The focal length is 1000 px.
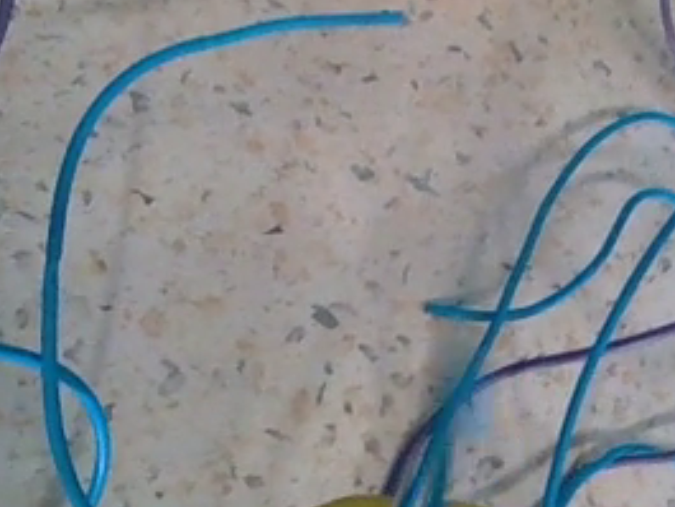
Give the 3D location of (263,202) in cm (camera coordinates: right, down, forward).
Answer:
(-1.2, -0.8, 16.0)

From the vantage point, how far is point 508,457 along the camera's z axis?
6.70 inches

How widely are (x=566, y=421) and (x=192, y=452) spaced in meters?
0.067

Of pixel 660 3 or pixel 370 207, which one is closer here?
pixel 370 207

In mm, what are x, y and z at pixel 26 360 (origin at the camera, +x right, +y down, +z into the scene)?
(-42, 14, 138)

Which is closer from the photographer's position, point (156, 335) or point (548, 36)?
point (156, 335)

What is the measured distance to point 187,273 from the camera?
152 millimetres

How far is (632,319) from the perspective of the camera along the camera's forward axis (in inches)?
7.46

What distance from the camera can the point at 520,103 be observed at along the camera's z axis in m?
0.189

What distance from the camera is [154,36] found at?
0.518 ft

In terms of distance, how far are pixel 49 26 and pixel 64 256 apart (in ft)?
0.116

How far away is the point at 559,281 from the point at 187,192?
2.83 inches

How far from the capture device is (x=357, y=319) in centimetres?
16.3

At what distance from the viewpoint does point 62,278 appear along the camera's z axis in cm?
14.4

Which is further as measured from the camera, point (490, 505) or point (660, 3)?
point (660, 3)

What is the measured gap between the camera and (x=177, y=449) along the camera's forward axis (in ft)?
0.479
